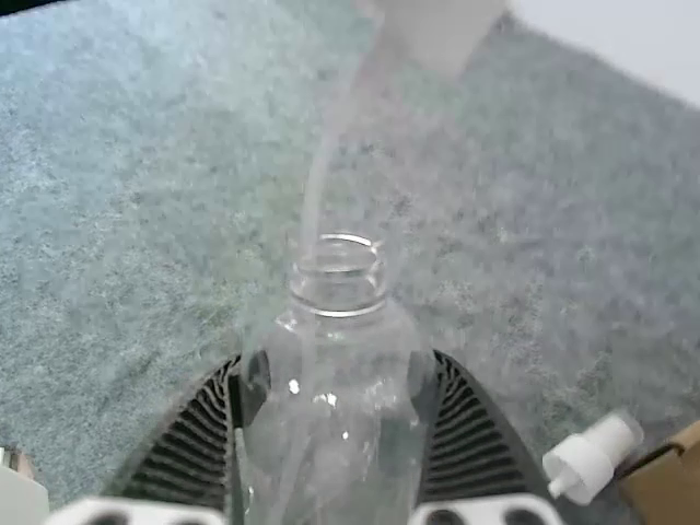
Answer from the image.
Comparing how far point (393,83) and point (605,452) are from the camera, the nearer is point (605,452).
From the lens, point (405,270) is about 26.9 cm away.
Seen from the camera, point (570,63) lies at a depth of 39.5 cm.
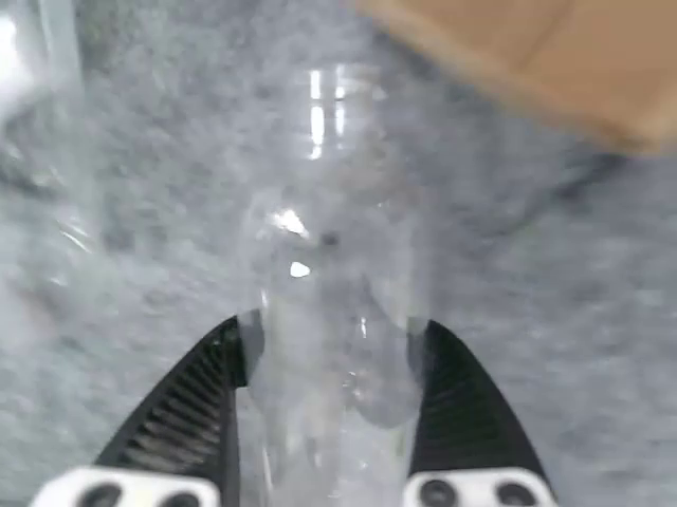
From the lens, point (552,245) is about 12.9 cm away.
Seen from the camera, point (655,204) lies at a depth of 12.3 cm.
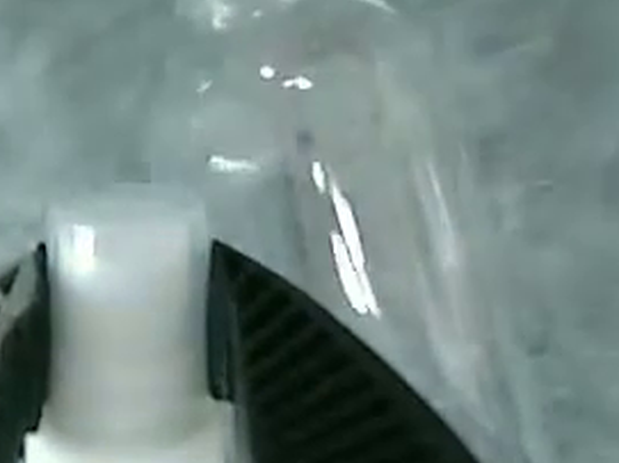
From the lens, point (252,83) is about 14.7 cm away.
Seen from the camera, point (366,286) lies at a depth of 16.0 cm.
